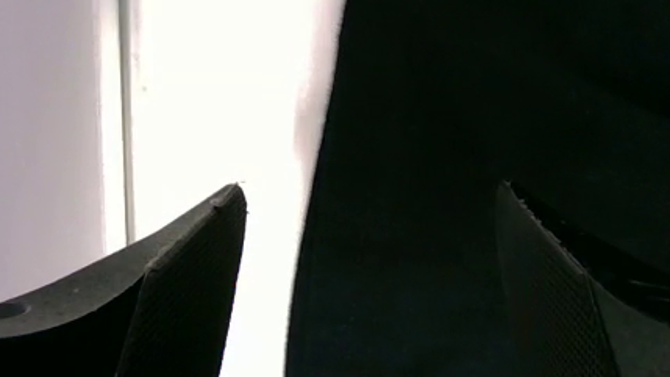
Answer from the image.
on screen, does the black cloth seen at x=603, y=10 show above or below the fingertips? Above.
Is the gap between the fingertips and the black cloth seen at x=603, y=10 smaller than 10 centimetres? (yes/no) Yes.
